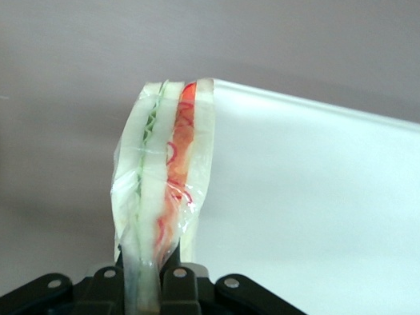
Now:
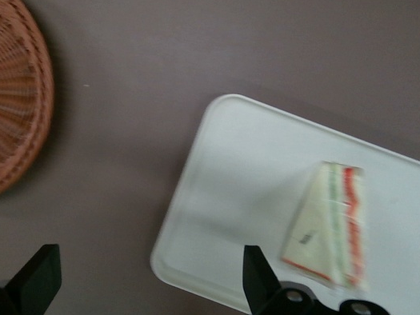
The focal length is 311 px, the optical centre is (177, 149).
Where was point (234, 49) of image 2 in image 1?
[197, 16]
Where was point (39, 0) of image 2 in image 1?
out of view
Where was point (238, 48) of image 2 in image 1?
[202, 13]
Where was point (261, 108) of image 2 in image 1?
[244, 92]
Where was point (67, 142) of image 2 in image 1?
out of view
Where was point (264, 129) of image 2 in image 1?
[252, 119]
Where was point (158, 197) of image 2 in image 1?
hidden
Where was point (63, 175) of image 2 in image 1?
out of view
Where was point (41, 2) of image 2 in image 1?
out of view
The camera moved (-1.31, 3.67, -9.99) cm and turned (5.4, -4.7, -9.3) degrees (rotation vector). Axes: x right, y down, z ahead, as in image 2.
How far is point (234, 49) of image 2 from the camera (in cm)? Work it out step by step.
In image 1: (197, 16)
Lens distortion: small
With the camera's turn undone = (197, 16) rotated by (-5.4, 4.7, 9.3) degrees = (240, 55)
Shift in x = 240 - 234 = 6 px, too small to triangulate
Depth by eye ≈ 36.9 cm
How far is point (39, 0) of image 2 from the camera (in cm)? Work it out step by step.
In image 1: out of view, so can't triangulate
Depth by eye ≈ 37.8 cm
